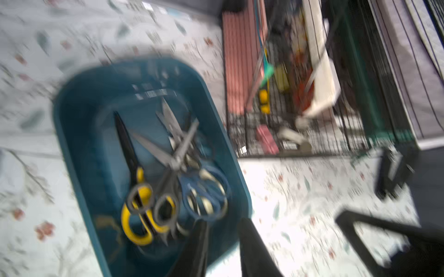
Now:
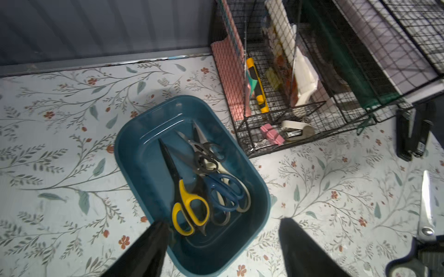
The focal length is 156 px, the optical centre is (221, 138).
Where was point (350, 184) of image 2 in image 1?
[329, 213]
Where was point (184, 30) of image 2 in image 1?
out of view
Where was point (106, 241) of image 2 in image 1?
[16, 225]
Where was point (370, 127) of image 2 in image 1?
[359, 159]
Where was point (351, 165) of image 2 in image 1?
[334, 193]
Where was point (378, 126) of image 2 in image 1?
[366, 161]
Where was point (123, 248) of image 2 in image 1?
[41, 240]
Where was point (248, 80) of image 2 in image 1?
[264, 66]
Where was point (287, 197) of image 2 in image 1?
[266, 213]
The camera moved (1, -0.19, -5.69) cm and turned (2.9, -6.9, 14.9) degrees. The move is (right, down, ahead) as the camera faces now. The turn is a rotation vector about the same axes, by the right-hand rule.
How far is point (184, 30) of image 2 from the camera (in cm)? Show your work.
Same point in image 1: out of view, so can't triangulate
Estimated depth ≈ 37.5 cm
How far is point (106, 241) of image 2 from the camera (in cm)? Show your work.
Same point in image 1: (16, 225)
Lens distortion: small, but non-square pixels can throw off triangulation
Estimated depth ≈ 24.6 cm
